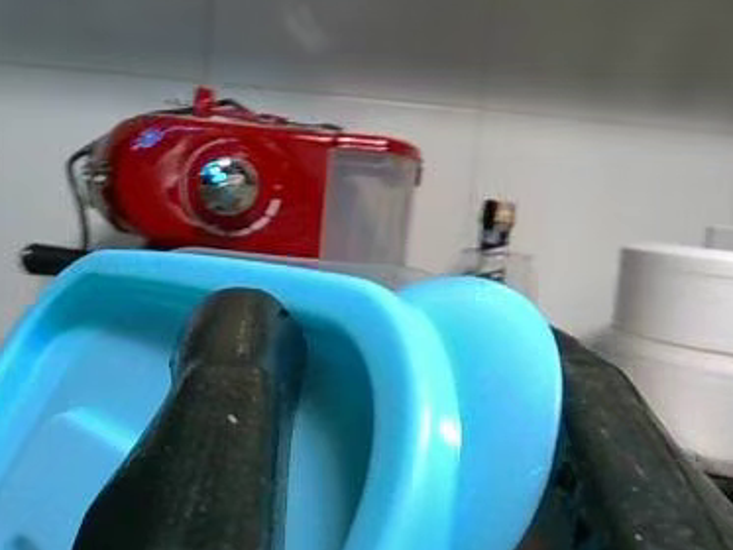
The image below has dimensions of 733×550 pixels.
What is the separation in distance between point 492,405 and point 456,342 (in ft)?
0.033

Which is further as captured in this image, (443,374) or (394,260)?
(394,260)

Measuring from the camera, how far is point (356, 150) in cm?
59.6

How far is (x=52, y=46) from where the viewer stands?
80.9cm

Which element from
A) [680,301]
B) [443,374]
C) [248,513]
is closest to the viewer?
[248,513]

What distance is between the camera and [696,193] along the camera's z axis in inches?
34.50

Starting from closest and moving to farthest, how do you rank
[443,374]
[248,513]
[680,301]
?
[248,513] → [443,374] → [680,301]

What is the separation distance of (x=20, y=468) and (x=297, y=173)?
45.6 centimetres

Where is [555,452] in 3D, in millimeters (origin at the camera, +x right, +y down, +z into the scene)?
(18, 17, 75)

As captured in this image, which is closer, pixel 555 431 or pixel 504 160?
pixel 555 431

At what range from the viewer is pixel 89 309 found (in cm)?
16.0

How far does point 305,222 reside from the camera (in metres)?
0.596

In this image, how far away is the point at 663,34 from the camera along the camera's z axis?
860mm

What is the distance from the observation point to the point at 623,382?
0.270 ft

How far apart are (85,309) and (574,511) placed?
0.120m

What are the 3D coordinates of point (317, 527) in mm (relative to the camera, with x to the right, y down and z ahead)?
(-5, 28, 87)

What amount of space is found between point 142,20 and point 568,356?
0.829 metres

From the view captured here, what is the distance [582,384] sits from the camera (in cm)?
8.1

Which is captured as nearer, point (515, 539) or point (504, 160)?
point (515, 539)

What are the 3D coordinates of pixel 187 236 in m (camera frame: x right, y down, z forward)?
(-0.134, -0.029, 0.589)

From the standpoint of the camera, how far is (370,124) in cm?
84.8

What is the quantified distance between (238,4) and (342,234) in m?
0.364
